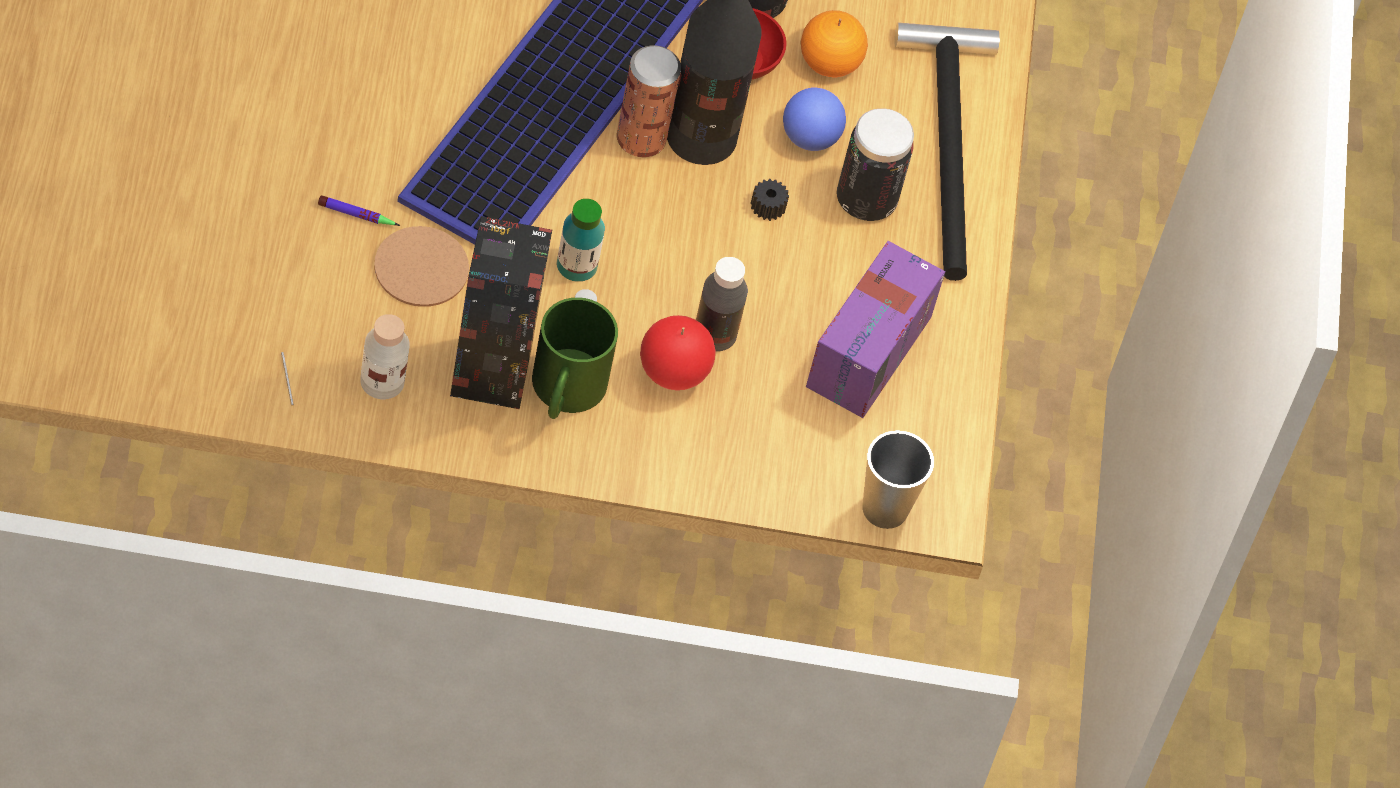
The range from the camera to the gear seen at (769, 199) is 4.85 m.
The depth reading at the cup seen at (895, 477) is 4.68 m.
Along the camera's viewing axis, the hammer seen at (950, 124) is 4.93 m out.
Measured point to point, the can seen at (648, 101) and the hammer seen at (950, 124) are 0.35 m apart.
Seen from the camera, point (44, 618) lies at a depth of 4.38 m.
